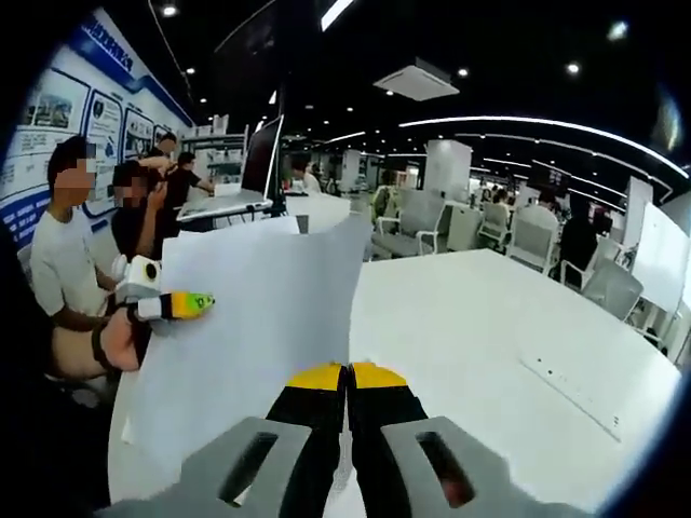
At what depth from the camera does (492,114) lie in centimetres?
274.3

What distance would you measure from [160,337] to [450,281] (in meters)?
0.61

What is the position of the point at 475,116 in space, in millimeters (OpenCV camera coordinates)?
(2382, -2678, 3026)

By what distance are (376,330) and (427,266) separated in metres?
0.35

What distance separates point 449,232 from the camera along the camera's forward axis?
131.15 inches

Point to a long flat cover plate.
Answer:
(567, 378)

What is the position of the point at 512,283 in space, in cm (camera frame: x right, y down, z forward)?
(49.7, 6.5, 54.4)

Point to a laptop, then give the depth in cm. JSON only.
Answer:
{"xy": [259, 153], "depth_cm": 63.0}

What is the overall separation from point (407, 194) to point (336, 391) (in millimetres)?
2740

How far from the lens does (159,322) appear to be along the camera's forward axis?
7.58 inches

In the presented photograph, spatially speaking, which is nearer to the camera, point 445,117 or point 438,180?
point 445,117

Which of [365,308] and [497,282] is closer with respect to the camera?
[365,308]

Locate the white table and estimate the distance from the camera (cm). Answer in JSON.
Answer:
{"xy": [486, 324], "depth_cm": 36.7}

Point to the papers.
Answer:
(259,313)

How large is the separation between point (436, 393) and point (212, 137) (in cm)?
484.1

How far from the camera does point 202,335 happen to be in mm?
200

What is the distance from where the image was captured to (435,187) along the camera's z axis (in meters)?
5.20

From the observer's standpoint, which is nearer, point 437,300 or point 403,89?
point 437,300

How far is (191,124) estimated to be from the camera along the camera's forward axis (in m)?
3.39

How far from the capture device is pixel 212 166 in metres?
3.69

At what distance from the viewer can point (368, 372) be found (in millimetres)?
99
